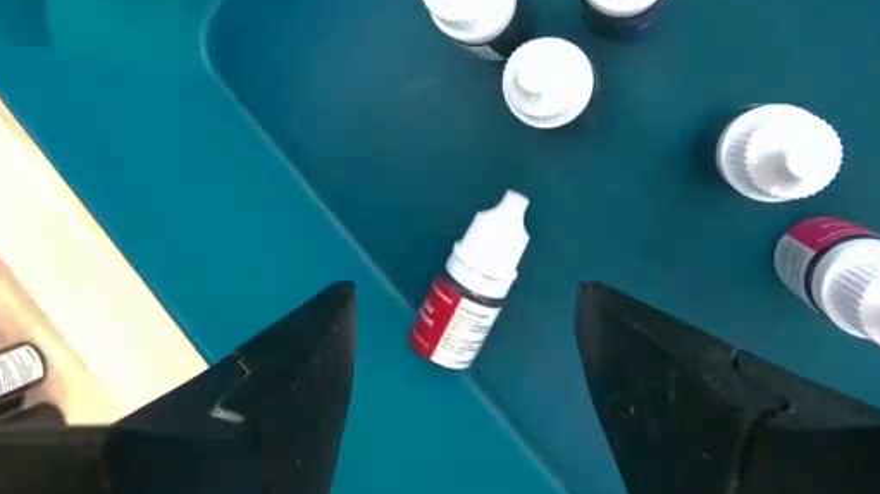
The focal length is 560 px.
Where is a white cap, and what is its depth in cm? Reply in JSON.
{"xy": [780, 150], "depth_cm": 9.7}
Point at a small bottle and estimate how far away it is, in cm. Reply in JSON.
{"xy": [464, 302], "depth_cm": 13.9}
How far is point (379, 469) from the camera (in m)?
0.124
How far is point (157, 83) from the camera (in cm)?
15.2
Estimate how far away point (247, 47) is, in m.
0.168
